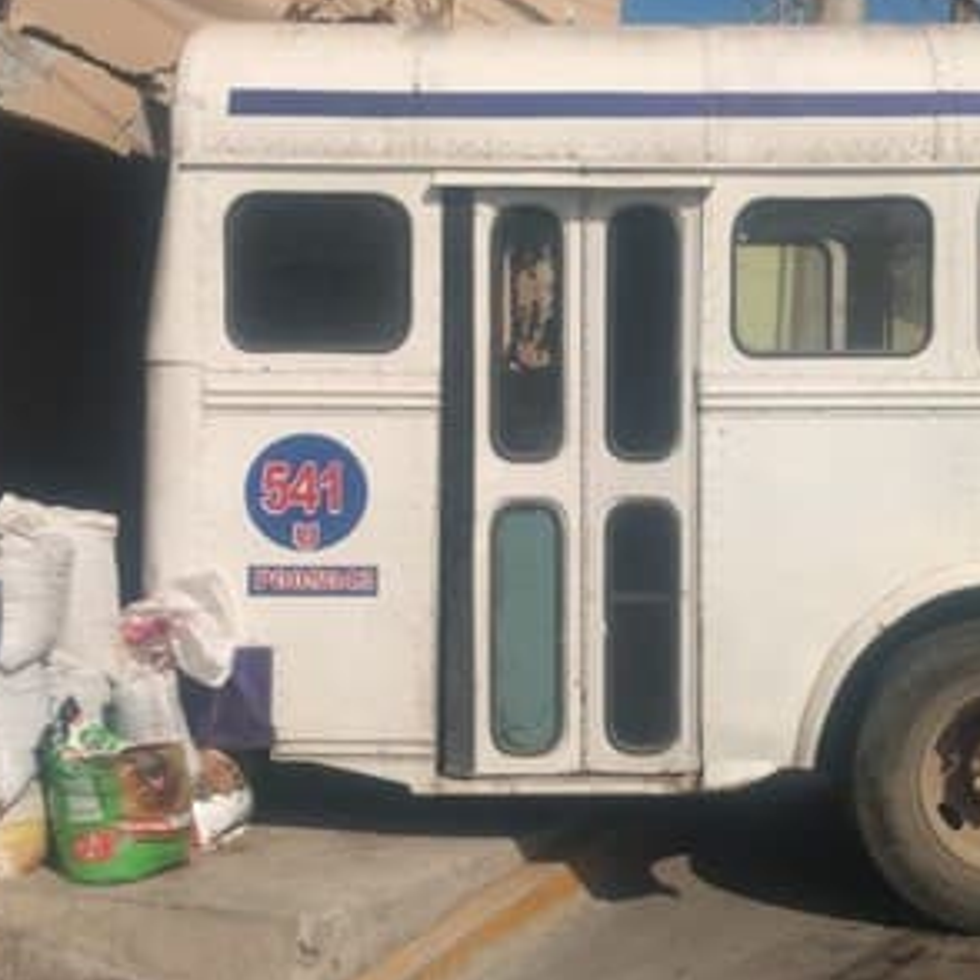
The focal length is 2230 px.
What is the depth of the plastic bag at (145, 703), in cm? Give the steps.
Opposite edges: (149, 666), (149, 744)
True size ≈ 24.8 cm
Apparent size = 744 − 666 = 78 px
Depth = focal length × true size ÷ apparent size = 2230 × 24.8 ÷ 78 = 709.0 cm
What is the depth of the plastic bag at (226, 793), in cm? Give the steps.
Opposite edges: (219, 749), (208, 850)
True size ≈ 33.9 cm
Apparent size = √((219 − 208)² + (850 − 749)²) = 102 px
Depth = focal length × true size ÷ apparent size = 2230 × 33.9 ÷ 102 = 741.1 cm
